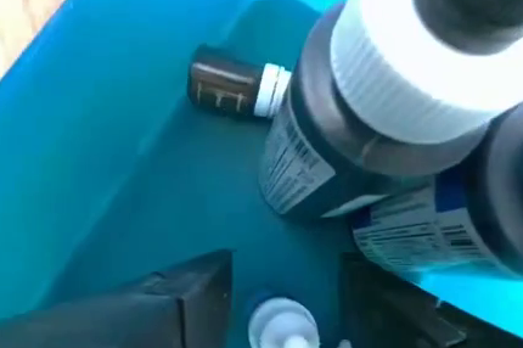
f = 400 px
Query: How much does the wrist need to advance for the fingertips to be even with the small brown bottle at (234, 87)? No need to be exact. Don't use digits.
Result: Four centimetres.
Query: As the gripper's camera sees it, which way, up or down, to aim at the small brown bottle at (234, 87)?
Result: Up.
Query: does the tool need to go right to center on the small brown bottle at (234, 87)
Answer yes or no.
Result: No.
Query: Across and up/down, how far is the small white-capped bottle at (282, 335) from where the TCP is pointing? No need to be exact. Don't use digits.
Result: Zero centimetres to the left, one centimetre down.
